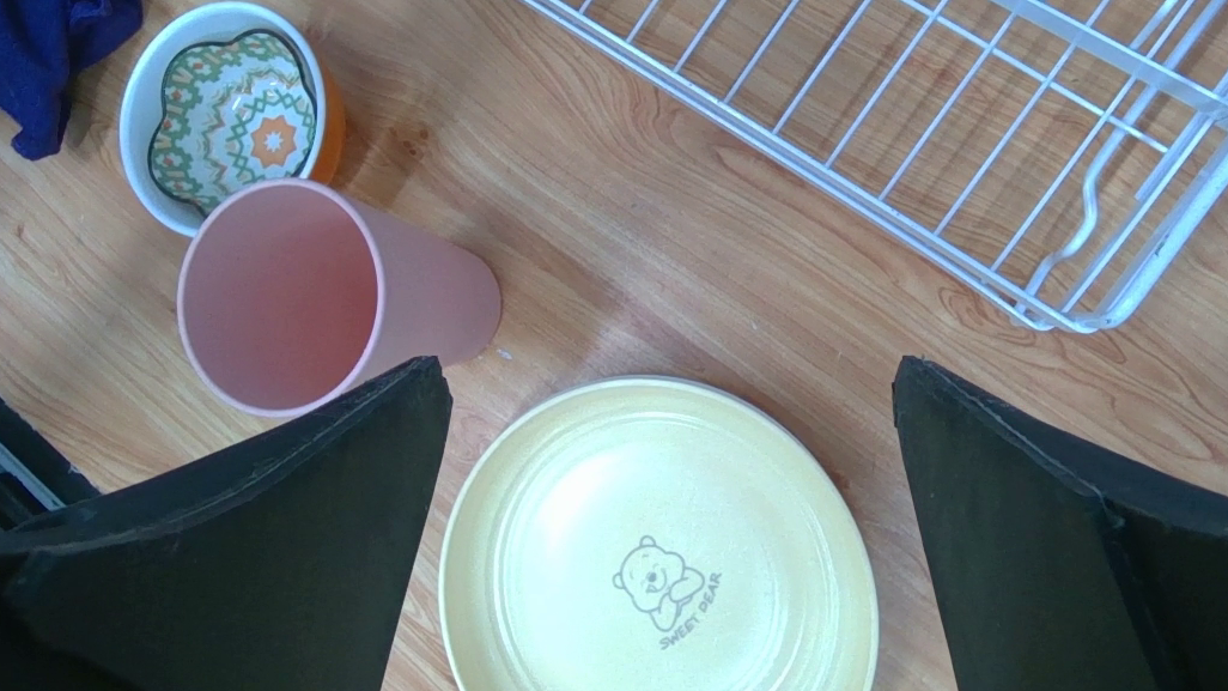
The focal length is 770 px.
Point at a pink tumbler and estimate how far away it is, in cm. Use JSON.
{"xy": [285, 299], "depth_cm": 32.6}
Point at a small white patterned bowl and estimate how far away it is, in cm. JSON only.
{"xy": [230, 110], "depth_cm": 41.4}
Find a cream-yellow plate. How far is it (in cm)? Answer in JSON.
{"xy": [662, 558], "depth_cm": 36.0}
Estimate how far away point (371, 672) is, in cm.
11.4
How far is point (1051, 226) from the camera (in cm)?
33.8
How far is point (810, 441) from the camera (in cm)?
36.2
